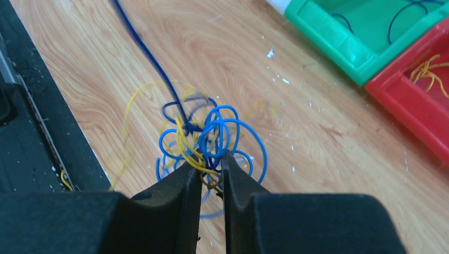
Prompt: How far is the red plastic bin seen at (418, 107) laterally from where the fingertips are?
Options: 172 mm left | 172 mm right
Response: 172 mm right

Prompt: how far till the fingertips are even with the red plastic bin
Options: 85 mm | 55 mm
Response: 55 mm

